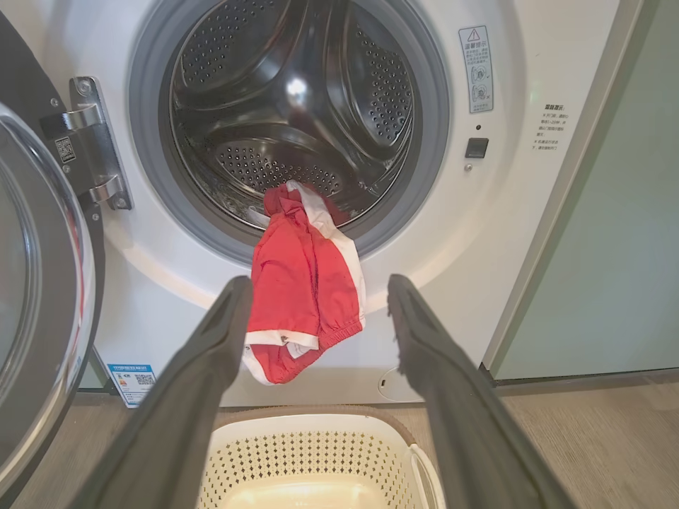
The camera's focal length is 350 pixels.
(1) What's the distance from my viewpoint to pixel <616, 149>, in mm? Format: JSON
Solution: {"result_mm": 383}
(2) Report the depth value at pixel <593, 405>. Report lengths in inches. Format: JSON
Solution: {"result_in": 27.0}
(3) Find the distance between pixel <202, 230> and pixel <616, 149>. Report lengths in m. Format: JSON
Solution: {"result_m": 0.484}
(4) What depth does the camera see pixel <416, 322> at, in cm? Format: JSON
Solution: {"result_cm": 8.4}
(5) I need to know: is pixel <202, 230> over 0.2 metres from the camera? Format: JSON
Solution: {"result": true}
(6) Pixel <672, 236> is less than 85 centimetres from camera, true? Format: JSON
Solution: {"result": true}
